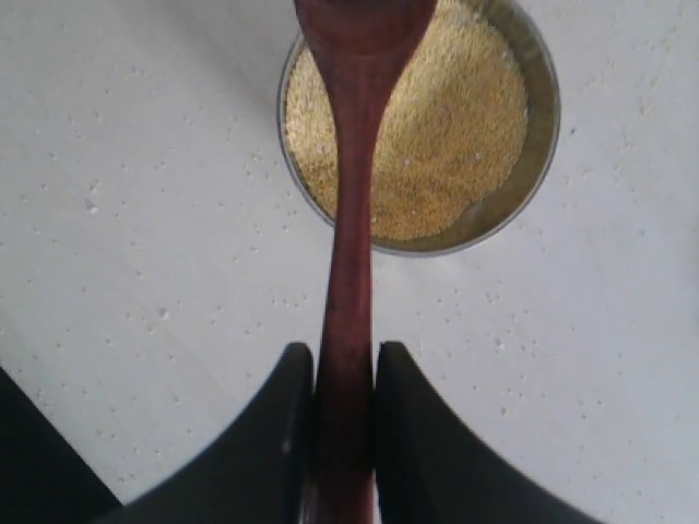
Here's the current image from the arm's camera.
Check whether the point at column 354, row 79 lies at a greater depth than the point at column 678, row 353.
no
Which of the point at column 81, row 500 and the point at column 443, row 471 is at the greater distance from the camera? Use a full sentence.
From the camera's viewpoint, the farther of the point at column 81, row 500 and the point at column 443, row 471 is the point at column 81, row 500.
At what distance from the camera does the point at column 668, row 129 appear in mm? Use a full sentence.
In camera coordinates, the point at column 668, row 129 has a depth of 337 mm.
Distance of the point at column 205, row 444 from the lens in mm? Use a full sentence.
The depth of the point at column 205, row 444 is 327 mm.
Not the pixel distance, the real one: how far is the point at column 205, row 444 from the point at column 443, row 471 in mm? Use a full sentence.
As the crow flies, the point at column 205, row 444 to the point at column 443, row 471 is 290 mm.
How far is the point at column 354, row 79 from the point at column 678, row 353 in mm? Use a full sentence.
The segment joining the point at column 354, row 79 and the point at column 678, row 353 has a length of 316 mm.
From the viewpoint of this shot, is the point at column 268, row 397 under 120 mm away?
yes
